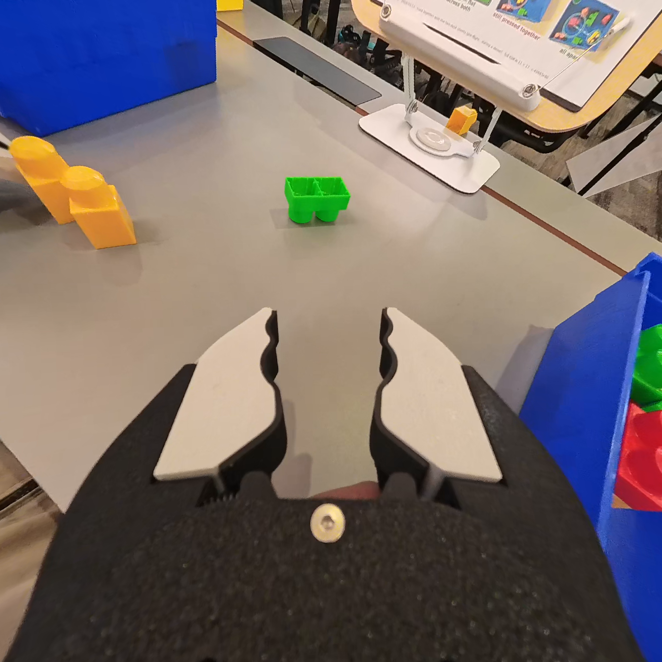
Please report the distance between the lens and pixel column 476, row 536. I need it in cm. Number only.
4.8
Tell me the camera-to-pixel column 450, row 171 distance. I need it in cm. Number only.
44.0
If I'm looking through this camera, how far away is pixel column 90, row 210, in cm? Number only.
21.5
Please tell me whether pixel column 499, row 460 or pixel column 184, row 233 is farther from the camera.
pixel column 184, row 233
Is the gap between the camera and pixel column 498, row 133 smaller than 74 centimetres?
nope
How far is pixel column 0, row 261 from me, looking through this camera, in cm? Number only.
22.0
